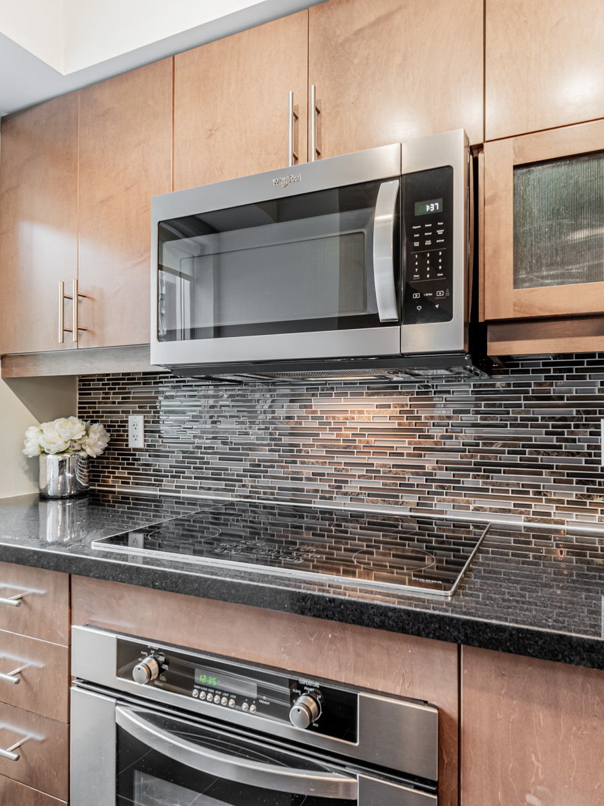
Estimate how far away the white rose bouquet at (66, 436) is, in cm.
181.7
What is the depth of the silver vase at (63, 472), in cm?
179.2
